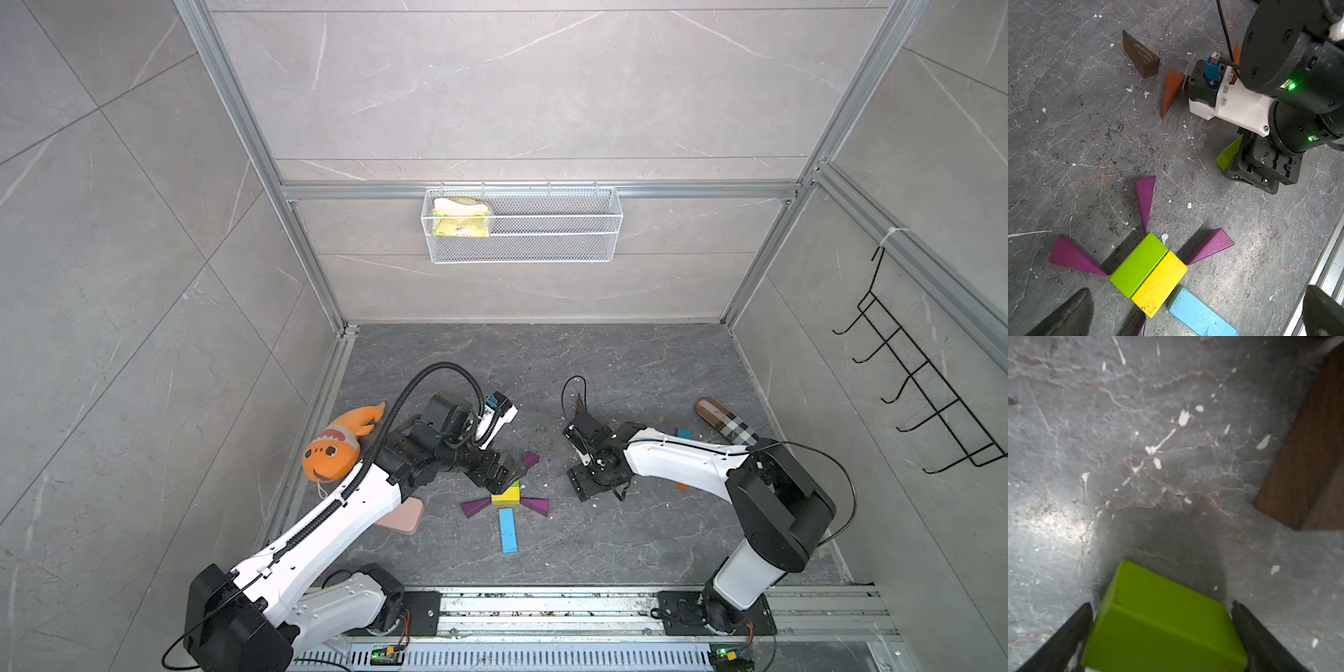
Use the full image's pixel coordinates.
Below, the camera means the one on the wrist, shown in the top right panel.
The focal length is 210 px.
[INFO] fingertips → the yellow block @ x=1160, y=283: 14.7 cm
